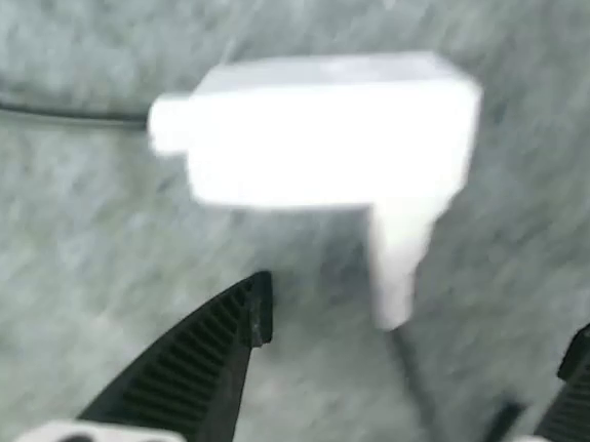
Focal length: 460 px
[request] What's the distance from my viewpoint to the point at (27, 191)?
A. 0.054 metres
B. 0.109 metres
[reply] B. 0.109 metres
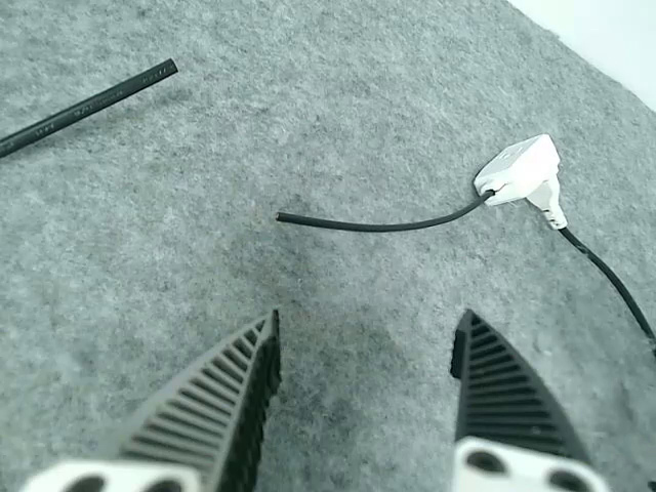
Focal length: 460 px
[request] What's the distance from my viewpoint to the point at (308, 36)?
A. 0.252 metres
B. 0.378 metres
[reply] A. 0.252 metres
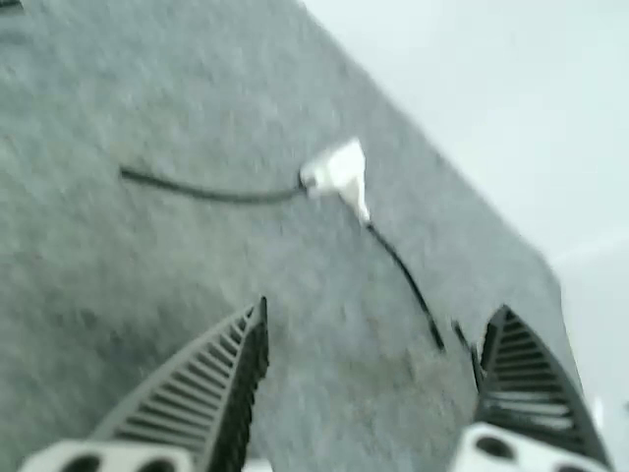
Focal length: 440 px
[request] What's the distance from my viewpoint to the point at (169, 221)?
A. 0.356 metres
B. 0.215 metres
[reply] B. 0.215 metres
